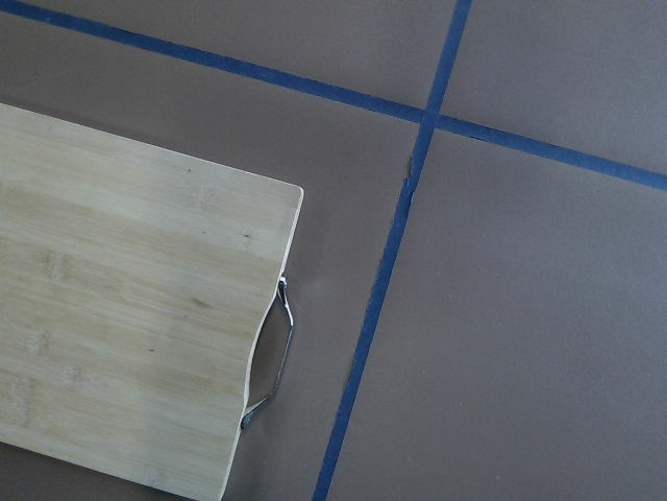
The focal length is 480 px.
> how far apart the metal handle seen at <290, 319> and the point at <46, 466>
Between the metal handle seen at <290, 319> and the point at <46, 466>, the distance is 222 mm.
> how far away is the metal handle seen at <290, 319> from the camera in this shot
In this image, the depth of the metal handle seen at <290, 319> is roughly 360 mm.
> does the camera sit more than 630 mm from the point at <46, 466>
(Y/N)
N
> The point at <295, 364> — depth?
The distance from the camera to the point at <295, 364> comes out to 362 mm.
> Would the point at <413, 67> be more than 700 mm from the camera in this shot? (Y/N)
N
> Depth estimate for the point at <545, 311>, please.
The camera is separated from the point at <545, 311> by 355 mm.
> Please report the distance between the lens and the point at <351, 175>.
The point at <351, 175> is at a depth of 355 mm.
